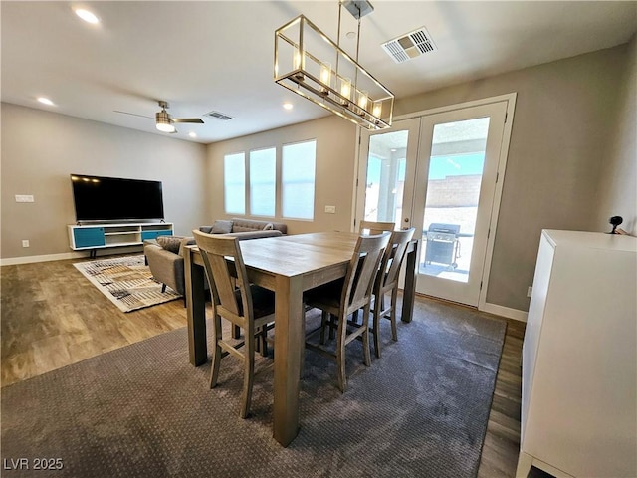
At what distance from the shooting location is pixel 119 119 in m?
4.84

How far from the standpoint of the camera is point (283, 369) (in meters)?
1.27

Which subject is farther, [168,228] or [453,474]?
[168,228]

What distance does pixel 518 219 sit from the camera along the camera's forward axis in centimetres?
275

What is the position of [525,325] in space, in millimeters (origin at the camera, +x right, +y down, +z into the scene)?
(2237, 933, 2695)

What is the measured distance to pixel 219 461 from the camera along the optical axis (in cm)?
120

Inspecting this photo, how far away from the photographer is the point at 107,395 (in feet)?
5.15

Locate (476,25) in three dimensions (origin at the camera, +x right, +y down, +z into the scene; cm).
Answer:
(129, -174, 203)

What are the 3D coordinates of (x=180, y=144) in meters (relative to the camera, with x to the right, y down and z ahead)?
(-3.46, -2.36, 6.25)

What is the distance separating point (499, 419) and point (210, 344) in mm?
2172

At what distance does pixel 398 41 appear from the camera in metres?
2.25

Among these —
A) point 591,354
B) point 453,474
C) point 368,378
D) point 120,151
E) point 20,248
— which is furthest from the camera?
point 120,151

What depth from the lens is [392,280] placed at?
2367mm

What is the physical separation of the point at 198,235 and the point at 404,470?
62.9 inches

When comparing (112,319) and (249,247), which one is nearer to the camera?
(249,247)

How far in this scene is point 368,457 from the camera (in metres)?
1.24

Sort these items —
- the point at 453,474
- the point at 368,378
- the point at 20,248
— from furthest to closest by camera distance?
the point at 20,248 → the point at 368,378 → the point at 453,474

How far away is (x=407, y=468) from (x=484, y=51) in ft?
10.9

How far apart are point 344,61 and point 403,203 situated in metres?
1.88

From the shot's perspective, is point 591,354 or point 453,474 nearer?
point 591,354

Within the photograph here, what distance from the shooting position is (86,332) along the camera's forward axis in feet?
7.52

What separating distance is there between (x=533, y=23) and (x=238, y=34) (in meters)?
2.46

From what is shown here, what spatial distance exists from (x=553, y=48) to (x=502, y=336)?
107 inches
